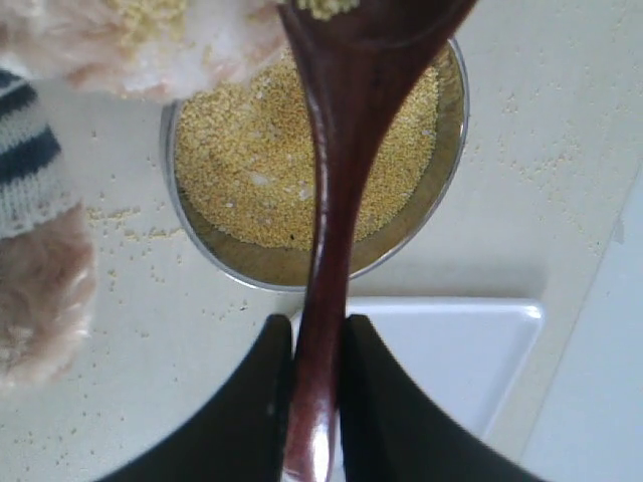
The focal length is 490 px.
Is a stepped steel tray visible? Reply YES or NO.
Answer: NO
Locate the tray and estimate the distance from the camera (millimetres). Answer none if you can't see it.
Answer: (x=452, y=341), 419mm
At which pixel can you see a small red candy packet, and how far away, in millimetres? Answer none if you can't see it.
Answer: none
